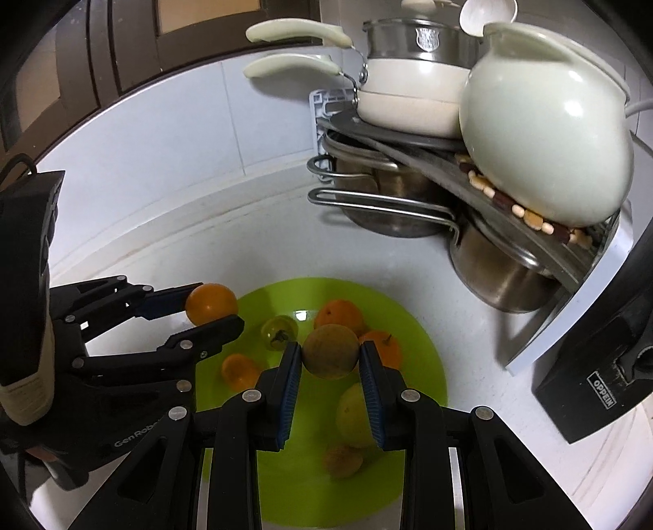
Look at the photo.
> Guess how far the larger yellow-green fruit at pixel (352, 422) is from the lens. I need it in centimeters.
13.7
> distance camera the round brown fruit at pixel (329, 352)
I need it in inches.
4.3
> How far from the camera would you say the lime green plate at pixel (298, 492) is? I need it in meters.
0.129
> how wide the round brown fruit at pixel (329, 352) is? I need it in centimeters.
2.6
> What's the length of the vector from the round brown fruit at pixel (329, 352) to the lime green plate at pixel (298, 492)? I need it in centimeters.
12.1
